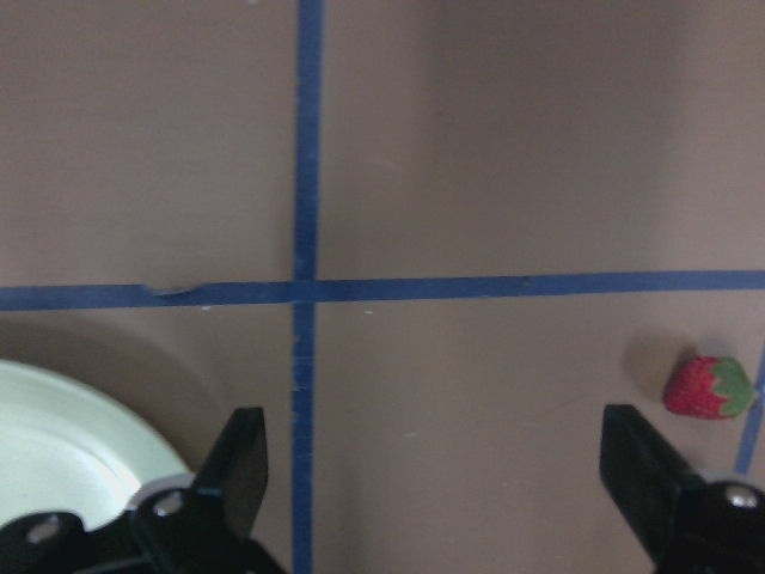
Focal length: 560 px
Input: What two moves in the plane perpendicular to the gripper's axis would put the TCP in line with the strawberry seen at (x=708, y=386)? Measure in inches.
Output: Right 5.2 in and down 1.1 in
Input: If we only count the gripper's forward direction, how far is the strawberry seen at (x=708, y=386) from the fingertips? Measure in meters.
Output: ~0.097 m
